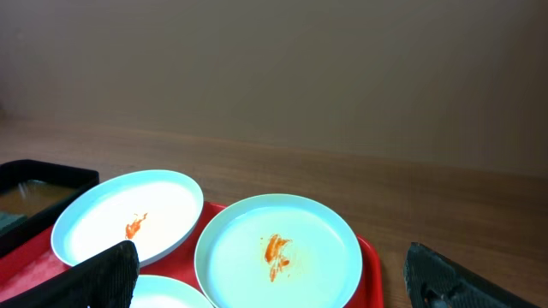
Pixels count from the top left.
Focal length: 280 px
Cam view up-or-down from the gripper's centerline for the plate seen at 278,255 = down
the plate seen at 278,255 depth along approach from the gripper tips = 173 millimeters
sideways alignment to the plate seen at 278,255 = right by 7 millimeters
